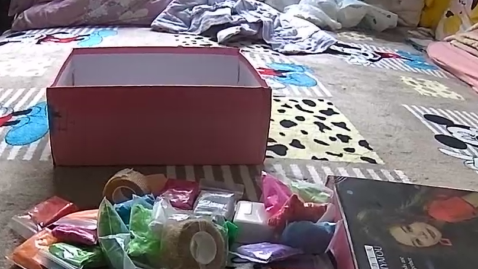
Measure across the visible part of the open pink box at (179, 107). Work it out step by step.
Actual size: about 27.7 cm
Edges: (48, 105), (270, 110)
Size in the image = sqrt((270 - 48)^2 + (110 - 105)^2) = 222 px
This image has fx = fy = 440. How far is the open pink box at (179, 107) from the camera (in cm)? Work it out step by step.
Depth = focal length * actual size / size in the image = 440 * 27.7 / 222 = 54.9 cm
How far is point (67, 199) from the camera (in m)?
0.49
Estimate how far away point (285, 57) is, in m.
1.12
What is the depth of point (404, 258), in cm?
39.5
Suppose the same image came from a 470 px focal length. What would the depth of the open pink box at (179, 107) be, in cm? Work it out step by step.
Depth = focal length * actual size / size in the image = 470 * 27.7 / 222 = 58.6 cm
